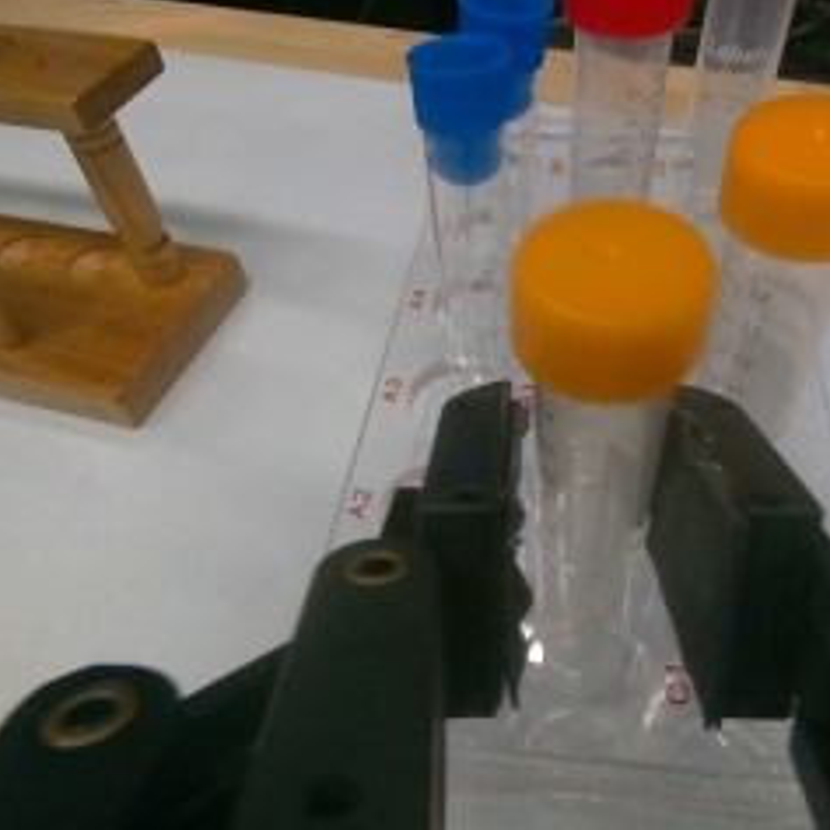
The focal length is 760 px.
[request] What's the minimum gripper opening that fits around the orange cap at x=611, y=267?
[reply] 1.7 cm
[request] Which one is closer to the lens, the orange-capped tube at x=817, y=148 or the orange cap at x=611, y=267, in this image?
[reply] The orange cap
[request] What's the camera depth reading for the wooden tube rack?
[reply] 23.7 cm
